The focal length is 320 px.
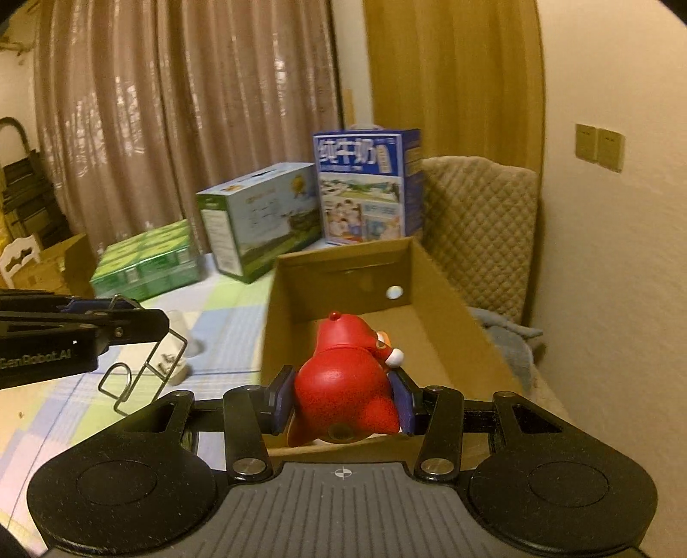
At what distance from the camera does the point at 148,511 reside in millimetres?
38

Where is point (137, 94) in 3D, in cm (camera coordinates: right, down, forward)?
(-108.4, -106.7, 117.0)

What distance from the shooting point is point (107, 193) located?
4.655ft

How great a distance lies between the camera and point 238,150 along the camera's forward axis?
145.4 cm

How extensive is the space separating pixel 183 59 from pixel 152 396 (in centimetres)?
158.7

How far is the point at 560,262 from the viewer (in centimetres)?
77.2

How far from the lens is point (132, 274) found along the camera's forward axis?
622mm

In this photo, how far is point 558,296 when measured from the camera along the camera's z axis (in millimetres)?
798

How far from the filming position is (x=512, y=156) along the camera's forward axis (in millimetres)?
745

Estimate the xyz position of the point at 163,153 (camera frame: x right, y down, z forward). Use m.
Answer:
(-0.938, -0.754, 1.364)

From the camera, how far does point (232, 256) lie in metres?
0.665

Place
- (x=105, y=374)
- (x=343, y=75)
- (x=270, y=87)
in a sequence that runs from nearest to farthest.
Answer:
(x=105, y=374) < (x=343, y=75) < (x=270, y=87)

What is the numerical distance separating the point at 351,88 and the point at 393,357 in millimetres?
1097

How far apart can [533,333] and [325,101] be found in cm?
134.9

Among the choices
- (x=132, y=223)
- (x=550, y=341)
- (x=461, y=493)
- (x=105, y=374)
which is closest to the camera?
(x=461, y=493)

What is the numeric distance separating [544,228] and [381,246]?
0.656m

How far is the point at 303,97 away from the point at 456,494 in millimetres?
1653

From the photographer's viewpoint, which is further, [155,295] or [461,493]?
[155,295]

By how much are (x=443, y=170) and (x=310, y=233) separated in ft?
1.229

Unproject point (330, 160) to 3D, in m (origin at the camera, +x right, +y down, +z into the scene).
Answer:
(-0.029, -0.308, 0.679)

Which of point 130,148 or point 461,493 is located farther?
point 130,148

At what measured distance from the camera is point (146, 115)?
1.254 m

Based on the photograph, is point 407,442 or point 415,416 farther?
point 407,442
